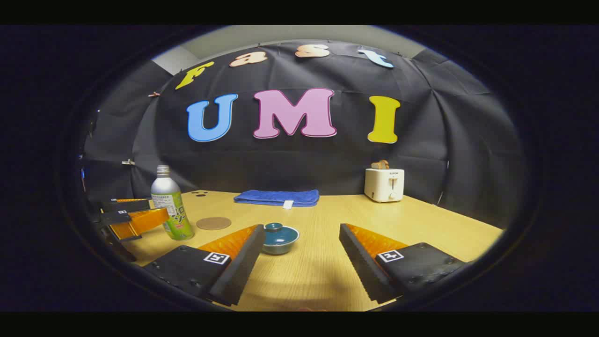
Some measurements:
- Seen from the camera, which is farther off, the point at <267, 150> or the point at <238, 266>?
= point at <267, 150>
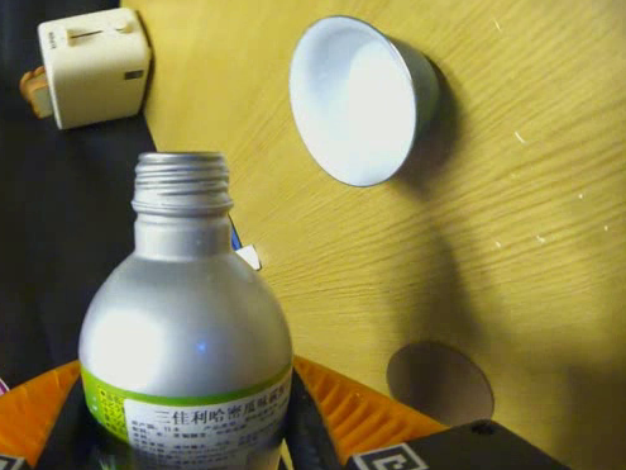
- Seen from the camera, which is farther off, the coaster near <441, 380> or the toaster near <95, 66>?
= toaster
